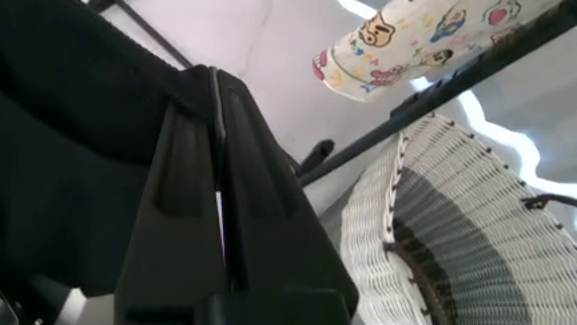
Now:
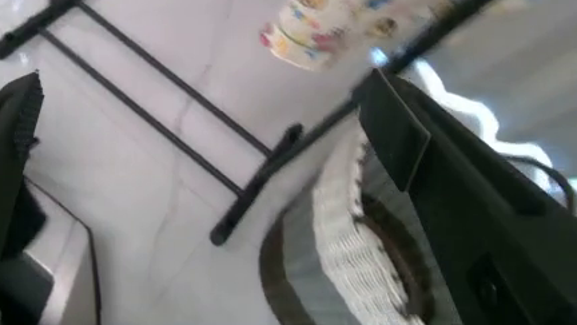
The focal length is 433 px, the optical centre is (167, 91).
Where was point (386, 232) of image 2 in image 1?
[417, 261]
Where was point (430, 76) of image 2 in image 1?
[471, 104]
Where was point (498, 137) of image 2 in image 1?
[538, 173]
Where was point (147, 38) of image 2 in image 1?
[183, 41]
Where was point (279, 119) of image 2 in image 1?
[310, 135]
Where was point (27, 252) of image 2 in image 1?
hidden
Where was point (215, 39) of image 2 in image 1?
[251, 47]
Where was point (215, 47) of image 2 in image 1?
[250, 55]
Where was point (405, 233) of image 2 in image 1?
[433, 263]
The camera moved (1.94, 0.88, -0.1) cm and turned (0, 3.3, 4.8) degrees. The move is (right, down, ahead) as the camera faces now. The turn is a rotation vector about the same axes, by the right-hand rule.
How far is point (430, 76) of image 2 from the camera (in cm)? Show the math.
Match in image 1: (471, 104)
Lens distortion: small
Without the rotation = (471, 104) rotated by (0, -3.3, -4.8) degrees = (435, 80)
Disparity in x = 435 - 430 = 5 px, too small to triangulate
Depth ≈ 135.9 cm
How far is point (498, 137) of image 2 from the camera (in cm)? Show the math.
Match in image 1: (538, 173)
Lens distortion: too large to triangulate
Depth ≈ 131.5 cm
